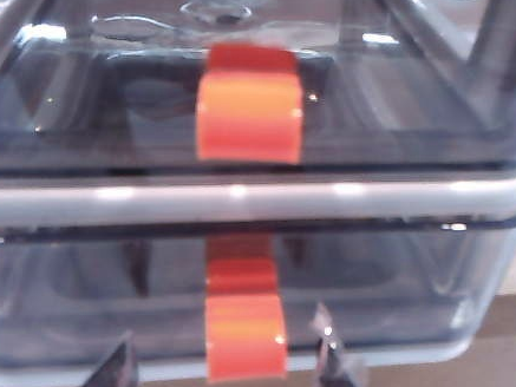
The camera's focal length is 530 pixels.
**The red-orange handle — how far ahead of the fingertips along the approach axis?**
~15 mm

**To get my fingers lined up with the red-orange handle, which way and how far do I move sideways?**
right 2 mm

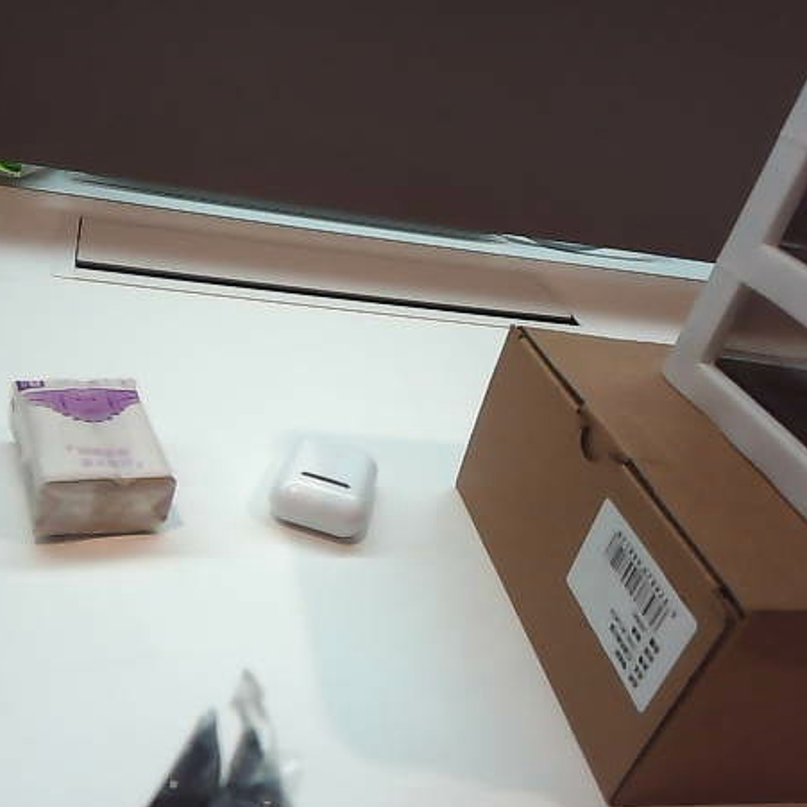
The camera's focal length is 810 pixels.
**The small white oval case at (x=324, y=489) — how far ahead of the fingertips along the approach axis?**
~222 mm

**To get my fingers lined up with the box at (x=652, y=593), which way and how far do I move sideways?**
right 114 mm

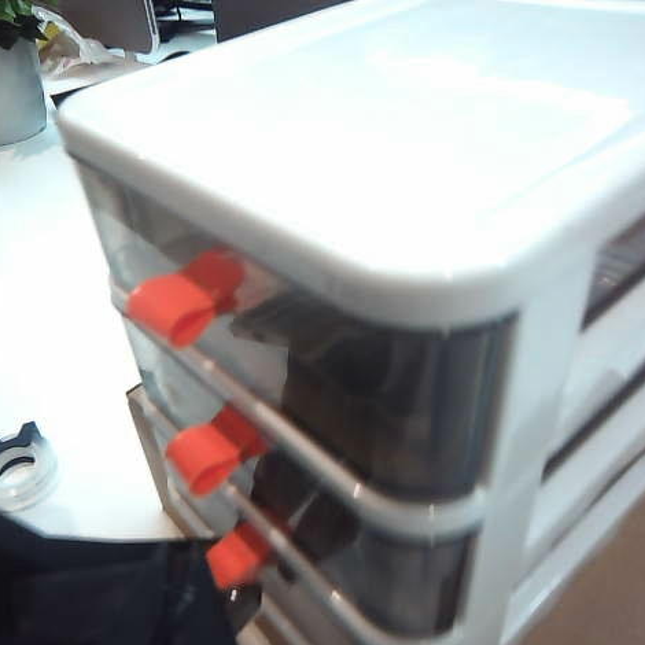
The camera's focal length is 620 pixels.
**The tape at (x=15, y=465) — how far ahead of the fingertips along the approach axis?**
~229 mm

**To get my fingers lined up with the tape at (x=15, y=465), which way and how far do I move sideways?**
left 139 mm

